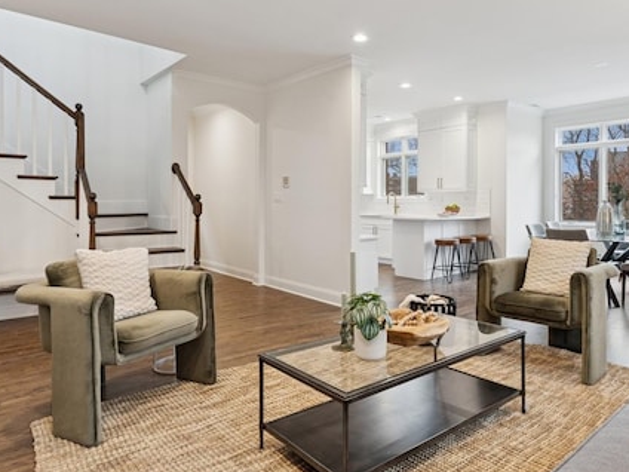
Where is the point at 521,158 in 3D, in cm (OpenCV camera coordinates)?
(341, -128, 731)

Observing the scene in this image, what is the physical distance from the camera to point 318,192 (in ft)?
17.8

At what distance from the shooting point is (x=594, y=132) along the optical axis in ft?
23.5

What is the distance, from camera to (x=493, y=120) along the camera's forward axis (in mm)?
7199

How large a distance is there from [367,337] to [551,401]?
1.31 m

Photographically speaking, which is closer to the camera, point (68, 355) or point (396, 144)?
point (68, 355)

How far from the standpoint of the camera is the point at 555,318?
2.97m

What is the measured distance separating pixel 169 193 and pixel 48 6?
2589 mm

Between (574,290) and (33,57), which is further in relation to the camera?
(33,57)

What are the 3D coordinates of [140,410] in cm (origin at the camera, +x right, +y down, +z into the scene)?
(-93, 94, 272)

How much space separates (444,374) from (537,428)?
580 mm

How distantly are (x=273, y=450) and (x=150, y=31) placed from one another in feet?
12.5

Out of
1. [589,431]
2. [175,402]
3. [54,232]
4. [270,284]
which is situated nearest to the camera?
[589,431]

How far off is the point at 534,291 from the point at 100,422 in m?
2.77

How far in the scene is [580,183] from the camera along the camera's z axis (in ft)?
24.2

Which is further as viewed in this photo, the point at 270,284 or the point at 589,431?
the point at 270,284

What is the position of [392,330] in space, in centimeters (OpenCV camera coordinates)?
(38, 45, 226)

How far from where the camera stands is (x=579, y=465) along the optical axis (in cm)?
122

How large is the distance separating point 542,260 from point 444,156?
4.68 metres

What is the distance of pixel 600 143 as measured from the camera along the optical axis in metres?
7.04

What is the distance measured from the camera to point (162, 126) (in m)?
6.25

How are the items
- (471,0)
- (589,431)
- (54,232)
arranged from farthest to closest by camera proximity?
(54,232), (471,0), (589,431)

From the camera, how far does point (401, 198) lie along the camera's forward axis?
893 centimetres
